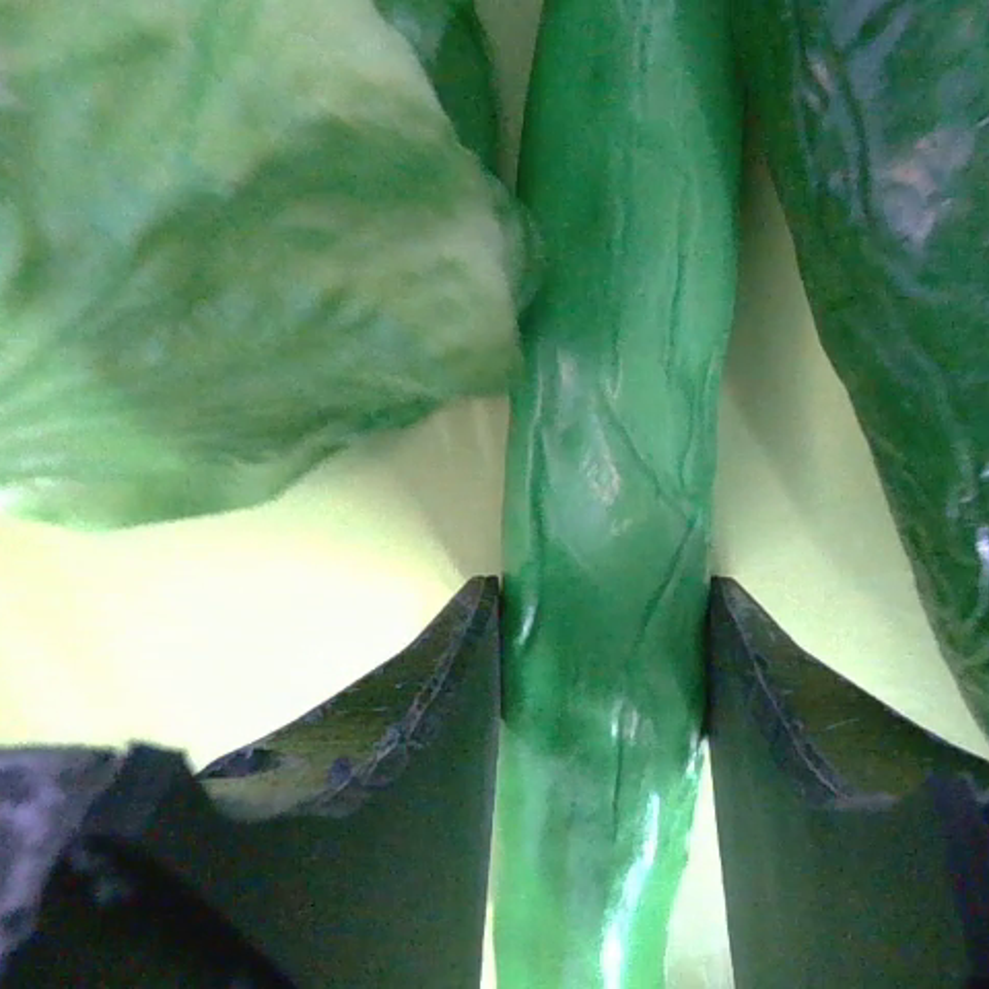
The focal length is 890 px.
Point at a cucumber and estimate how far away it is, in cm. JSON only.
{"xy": [631, 155], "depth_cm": 10.6}
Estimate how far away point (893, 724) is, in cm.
8.7
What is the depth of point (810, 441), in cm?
14.1
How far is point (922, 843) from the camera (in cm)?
4.8
